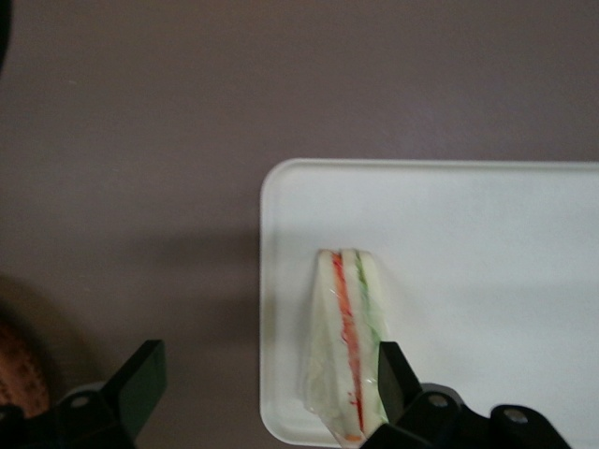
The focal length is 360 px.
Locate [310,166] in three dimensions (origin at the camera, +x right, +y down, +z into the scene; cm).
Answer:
(0.7, -5.5, 31.9)

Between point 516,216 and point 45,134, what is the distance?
435 mm

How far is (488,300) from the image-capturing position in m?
0.320

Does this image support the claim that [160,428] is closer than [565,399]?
No

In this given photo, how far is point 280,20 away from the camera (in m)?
0.311

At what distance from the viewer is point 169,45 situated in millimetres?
322

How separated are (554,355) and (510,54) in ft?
0.864

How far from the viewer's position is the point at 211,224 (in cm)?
33.6

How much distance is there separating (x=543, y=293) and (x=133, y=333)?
0.382m

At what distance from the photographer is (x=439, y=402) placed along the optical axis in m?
0.101

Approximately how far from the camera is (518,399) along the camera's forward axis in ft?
1.077

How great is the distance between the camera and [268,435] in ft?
1.165

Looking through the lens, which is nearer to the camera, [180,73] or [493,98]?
[493,98]

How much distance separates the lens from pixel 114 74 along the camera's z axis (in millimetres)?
329

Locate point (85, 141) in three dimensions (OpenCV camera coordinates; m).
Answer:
(-0.203, -0.082, 0.338)

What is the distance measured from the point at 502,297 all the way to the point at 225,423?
0.288m

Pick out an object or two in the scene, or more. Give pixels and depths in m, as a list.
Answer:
- tray (486, 272): 0.318 m
- sandwich (344, 344): 0.264 m

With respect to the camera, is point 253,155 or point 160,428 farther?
point 160,428
